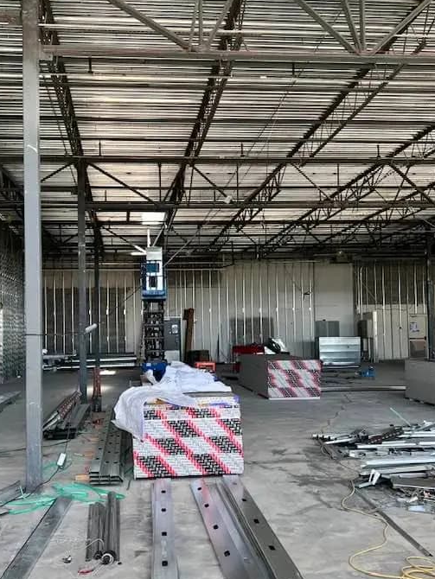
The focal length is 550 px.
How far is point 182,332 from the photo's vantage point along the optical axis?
3218cm

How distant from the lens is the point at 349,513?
627 cm

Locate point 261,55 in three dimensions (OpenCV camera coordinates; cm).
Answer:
(66, -353, 850)

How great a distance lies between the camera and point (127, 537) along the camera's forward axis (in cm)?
551

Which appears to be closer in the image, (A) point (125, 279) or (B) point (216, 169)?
(B) point (216, 169)

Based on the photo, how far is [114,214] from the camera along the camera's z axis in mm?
22929

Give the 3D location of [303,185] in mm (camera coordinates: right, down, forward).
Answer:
(3085, -3734, 20148)

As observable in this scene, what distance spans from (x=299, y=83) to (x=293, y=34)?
174 centimetres

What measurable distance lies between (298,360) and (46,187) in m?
9.33

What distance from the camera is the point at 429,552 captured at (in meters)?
5.16

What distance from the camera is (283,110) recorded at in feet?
43.9

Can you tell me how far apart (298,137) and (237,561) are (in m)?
12.5

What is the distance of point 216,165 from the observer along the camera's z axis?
56.0 feet

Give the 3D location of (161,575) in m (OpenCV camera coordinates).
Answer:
(-0.45, 2.31, 4.34)

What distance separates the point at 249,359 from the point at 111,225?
9.23 meters

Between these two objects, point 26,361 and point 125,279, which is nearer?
point 26,361

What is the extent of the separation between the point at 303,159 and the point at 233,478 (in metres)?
11.3

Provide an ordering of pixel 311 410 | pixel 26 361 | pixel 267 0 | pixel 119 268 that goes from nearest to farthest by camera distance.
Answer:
1. pixel 26 361
2. pixel 267 0
3. pixel 311 410
4. pixel 119 268

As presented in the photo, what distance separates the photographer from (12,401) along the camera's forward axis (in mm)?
16392

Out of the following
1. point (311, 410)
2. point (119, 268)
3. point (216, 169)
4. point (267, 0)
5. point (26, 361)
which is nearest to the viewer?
point (26, 361)

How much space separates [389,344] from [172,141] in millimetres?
24395

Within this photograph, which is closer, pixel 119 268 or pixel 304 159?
pixel 304 159

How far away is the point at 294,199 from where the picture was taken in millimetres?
22239
